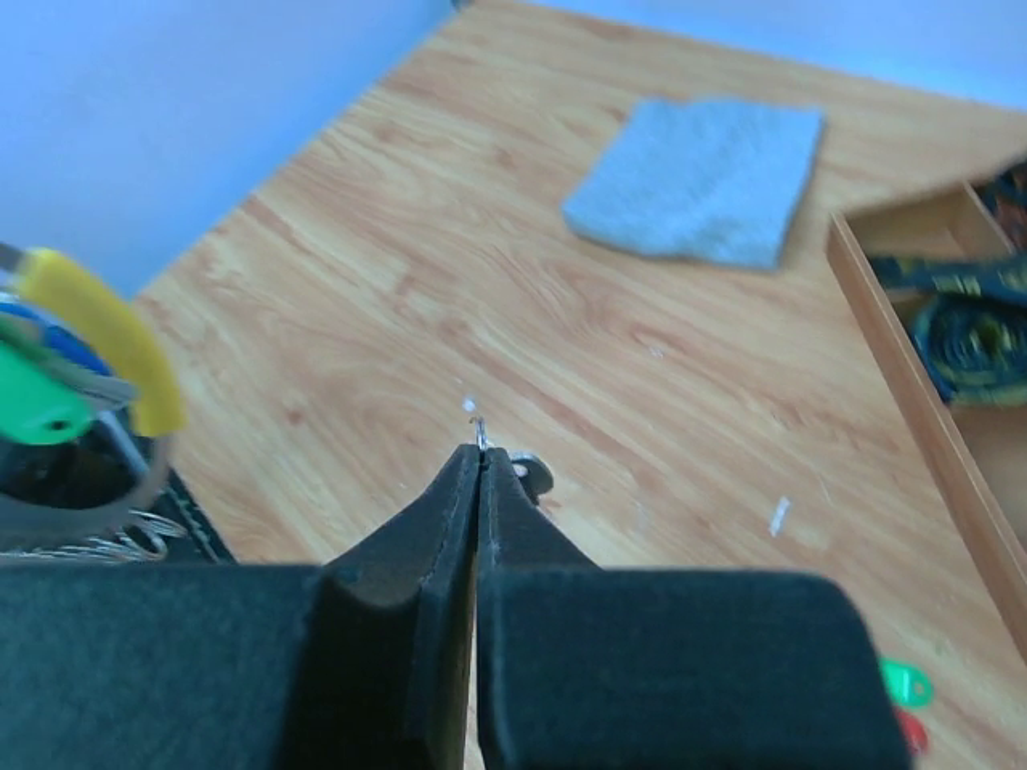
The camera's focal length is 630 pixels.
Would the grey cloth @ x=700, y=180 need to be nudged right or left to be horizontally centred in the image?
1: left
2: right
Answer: 1
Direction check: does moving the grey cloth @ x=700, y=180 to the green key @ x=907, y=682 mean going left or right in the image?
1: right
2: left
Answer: 1
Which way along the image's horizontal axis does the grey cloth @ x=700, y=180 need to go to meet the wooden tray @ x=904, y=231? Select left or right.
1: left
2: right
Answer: 2
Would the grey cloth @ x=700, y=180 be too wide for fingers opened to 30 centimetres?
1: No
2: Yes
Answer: 1
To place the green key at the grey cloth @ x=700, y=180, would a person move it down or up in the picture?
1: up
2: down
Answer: 1
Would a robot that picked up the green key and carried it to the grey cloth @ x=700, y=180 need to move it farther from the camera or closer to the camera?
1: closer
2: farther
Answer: 2
